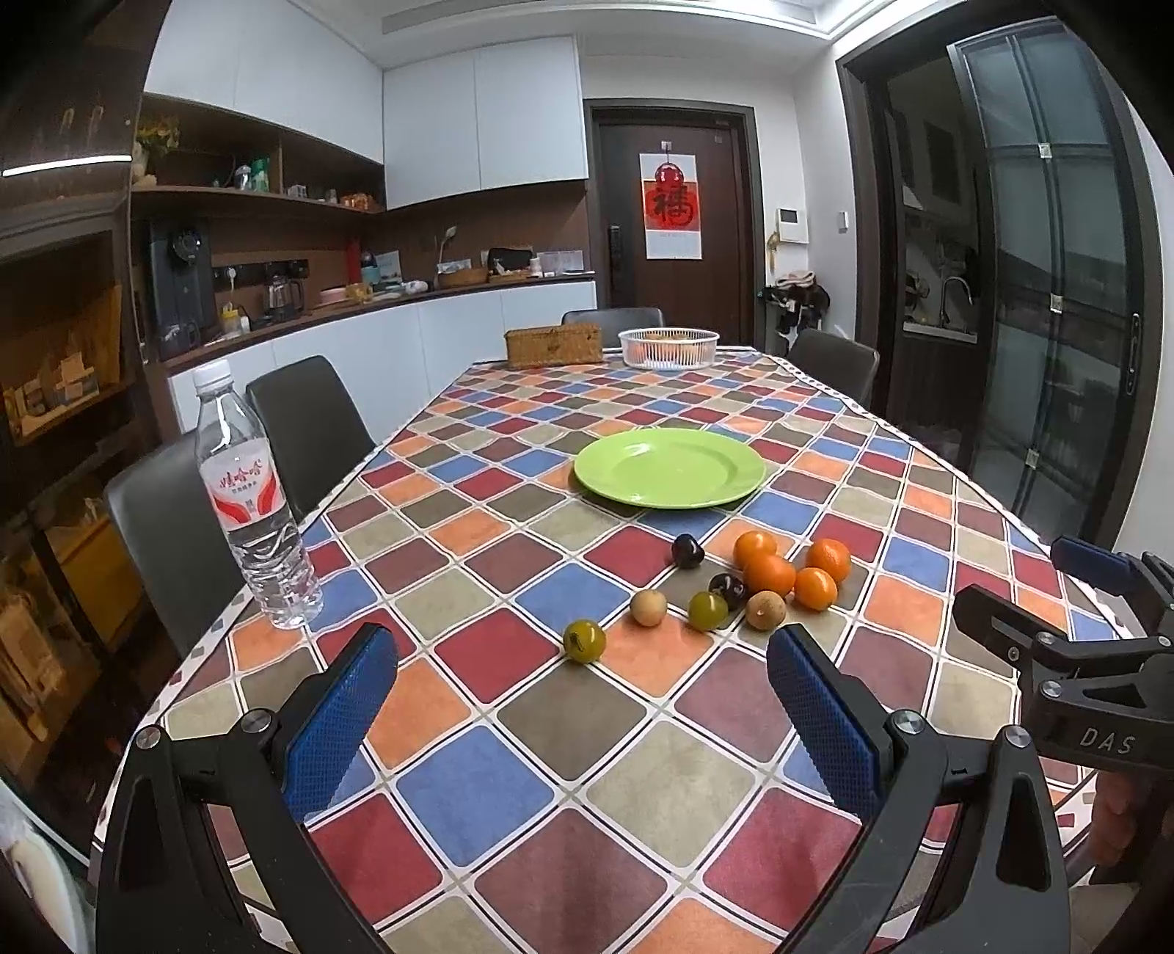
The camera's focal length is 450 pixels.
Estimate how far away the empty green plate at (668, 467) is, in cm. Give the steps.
True size: about 22.3 cm
Edges: (572, 468), (767, 468)
Apparent size = 767 - 572 = 195 px
Depth = focal length * true size / apparent size = 450 * 22.3 / 195 = 51.5 cm
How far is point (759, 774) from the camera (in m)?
0.197
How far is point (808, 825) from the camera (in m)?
0.162
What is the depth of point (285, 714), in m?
0.067
